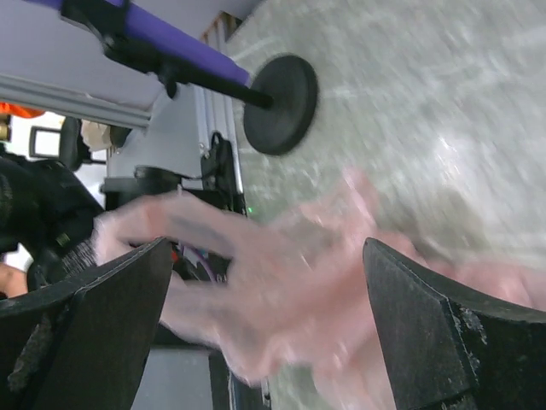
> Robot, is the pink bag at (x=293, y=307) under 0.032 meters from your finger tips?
No.
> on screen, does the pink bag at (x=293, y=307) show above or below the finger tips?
Below.
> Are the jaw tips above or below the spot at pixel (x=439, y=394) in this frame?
Above.
